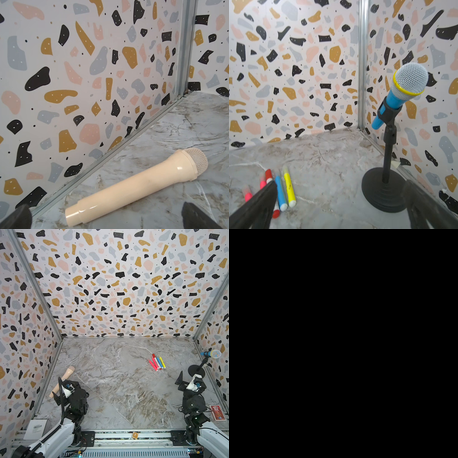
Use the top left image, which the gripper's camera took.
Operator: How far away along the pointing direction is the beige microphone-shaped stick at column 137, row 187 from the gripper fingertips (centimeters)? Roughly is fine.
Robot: I'd say 10 centimeters.
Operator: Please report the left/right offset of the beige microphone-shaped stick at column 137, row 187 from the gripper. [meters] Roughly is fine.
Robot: About 0.04 meters to the right, I think.
